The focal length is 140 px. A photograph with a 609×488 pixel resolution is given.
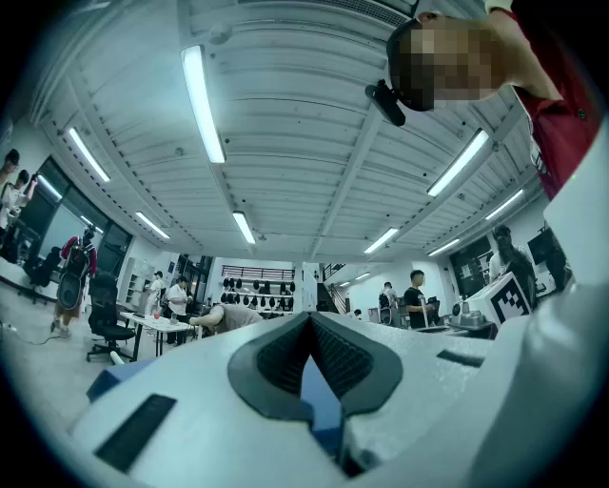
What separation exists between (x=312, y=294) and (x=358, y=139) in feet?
16.052

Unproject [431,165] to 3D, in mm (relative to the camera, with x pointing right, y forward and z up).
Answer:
(2021, 1708, 1246)

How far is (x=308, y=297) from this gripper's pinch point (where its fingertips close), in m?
5.373

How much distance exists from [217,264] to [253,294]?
1854mm

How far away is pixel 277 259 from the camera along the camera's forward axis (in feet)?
14.515

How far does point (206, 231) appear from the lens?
341.4 centimetres

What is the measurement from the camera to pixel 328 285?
492.9 cm

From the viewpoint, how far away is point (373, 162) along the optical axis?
184.1cm

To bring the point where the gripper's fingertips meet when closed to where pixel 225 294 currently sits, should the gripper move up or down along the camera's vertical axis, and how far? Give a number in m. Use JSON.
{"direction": "down", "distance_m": 1.362}

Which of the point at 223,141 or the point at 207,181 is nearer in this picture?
the point at 223,141

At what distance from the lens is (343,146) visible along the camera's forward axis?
1675mm

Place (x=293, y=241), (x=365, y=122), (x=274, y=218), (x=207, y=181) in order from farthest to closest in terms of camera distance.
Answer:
(x=293, y=241) → (x=274, y=218) → (x=207, y=181) → (x=365, y=122)

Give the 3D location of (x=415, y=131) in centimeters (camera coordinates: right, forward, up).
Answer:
(142.2, 131.3, 145.3)

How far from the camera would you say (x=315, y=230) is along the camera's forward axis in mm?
3523

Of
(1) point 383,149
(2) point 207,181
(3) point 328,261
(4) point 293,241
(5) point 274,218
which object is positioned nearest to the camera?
(1) point 383,149

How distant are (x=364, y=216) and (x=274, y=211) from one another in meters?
1.944

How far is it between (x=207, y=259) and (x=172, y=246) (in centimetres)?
136.2

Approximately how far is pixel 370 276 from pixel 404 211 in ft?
9.300

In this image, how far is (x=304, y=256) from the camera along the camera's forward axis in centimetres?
452.8

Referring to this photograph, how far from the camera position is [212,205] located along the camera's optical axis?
2589 millimetres

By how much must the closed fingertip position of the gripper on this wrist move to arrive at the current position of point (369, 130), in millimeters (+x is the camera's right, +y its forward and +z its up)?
(730, 1227, 1361)

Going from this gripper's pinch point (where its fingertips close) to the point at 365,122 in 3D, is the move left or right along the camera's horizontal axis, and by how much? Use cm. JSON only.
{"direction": "right", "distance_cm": 70.5}

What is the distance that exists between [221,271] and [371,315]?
5.216 metres

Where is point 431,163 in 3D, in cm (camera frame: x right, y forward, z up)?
(199.7, 167.9, 126.2)

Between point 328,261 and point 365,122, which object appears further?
point 328,261

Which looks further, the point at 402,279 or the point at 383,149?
the point at 402,279

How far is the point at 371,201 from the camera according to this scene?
2.572 meters
